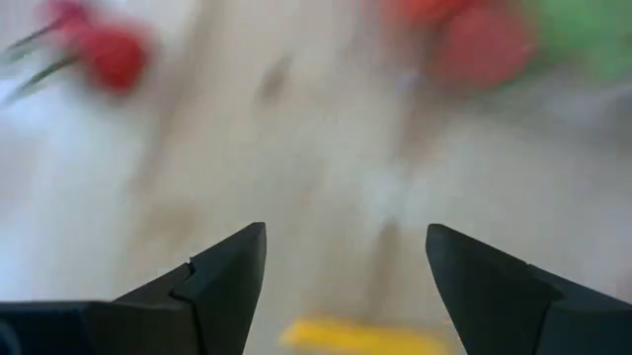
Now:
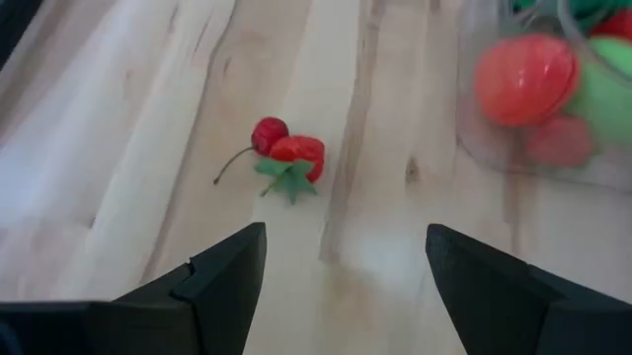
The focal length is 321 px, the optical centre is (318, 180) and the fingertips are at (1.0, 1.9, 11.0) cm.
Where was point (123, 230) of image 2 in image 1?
out of view
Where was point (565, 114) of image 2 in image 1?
[492, 2]
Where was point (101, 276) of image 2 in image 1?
out of view
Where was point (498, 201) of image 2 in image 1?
[391, 126]
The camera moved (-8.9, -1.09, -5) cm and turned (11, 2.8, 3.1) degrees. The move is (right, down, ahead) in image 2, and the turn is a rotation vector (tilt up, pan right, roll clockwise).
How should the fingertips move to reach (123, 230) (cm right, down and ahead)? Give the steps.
Match in image 1: out of view, so can't triangulate
Depth ≈ 18.4 cm
Right of the camera = (x − centre x) × depth / focal length = (123 − 318) × 18.4 / 321 = -11.2 cm
Down from the camera = (y − centre y) × depth / focal length = (230 − 180) × 18.4 / 321 = 2.9 cm
From the fingertips = (right, down, depth) − fingertips = (-11.2, 2.9, 18.4) − (1.0, 1.9, 11.0) = (-12.2, 1.0, 7.4) cm
Between the fingers? no
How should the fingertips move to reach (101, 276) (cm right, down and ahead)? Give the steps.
Match in image 1: out of view, so can't triangulate
Depth ≈ 17.6 cm
Right of the camera ≈ -12.1 cm
Down from the camera ≈ 5.3 cm
From the fingertips = (right, down, depth) − fingertips = (-12.1, 5.3, 17.6) − (1.0, 1.9, 11.0) = (-13.1, 3.4, 6.6) cm
Between the fingers? no
